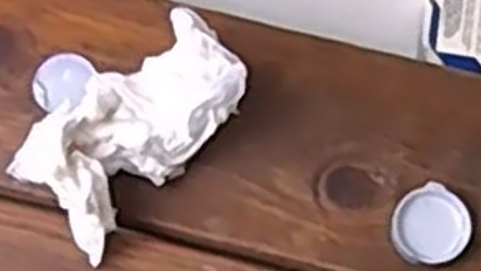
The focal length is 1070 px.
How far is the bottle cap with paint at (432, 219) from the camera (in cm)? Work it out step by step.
Opposite edges: (431, 181), (431, 267)
Physical span ≈ 3.5 cm
Span in pixels = 267 - 181 = 86 px
Depth = focal length · physical span / span in pixels = 1070 · 3.5 / 86 = 43.5 cm
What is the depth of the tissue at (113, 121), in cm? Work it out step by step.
Opposite edges: (213, 31), (57, 205)
Physical span ≈ 9.2 cm
Span in pixels = √((213 - 57)² + (205 - 31)²) = 234 px
Depth = focal length · physical span / span in pixels = 1070 · 9.2 / 234 = 42.1 cm
